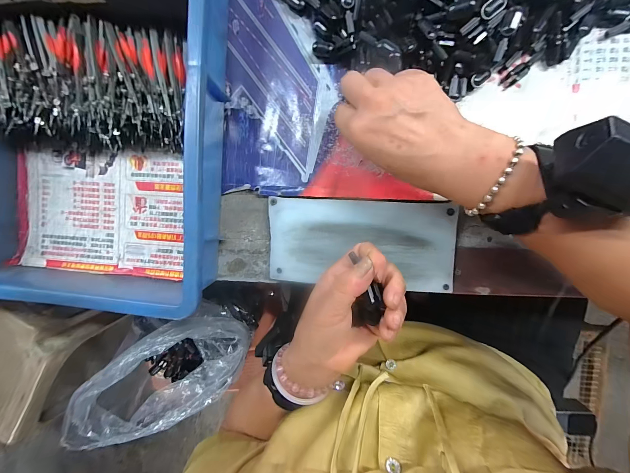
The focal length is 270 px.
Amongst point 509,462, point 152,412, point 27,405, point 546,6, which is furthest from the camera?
point 27,405

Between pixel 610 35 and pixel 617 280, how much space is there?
0.252 meters

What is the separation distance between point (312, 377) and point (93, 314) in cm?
80.4

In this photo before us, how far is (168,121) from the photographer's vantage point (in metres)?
0.272

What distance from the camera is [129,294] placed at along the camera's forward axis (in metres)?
0.269

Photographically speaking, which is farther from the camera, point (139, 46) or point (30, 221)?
point (30, 221)

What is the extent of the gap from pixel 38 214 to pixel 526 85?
0.576 metres

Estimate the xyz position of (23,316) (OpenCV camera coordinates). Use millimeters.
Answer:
(-726, 200, 673)

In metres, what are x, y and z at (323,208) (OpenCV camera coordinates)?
(0.010, -0.030, 0.295)

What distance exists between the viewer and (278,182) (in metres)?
0.303

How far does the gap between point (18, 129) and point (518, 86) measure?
0.536m

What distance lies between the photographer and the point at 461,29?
24.7cm

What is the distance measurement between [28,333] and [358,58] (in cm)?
93.9

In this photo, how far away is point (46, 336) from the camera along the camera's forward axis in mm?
667

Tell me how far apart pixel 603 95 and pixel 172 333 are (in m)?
0.554

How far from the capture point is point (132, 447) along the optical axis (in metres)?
1.199

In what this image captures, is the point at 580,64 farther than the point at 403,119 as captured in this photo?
Yes

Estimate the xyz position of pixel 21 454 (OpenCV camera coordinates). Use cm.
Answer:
(-133.3, 98.8, 122.8)

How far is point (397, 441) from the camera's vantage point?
240 millimetres

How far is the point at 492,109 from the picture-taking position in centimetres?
27.9

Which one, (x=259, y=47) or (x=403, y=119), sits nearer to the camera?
(x=403, y=119)

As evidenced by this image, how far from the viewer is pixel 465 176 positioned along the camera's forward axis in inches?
7.57

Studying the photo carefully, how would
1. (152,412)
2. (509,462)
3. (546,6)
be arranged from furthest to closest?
(152,412), (546,6), (509,462)
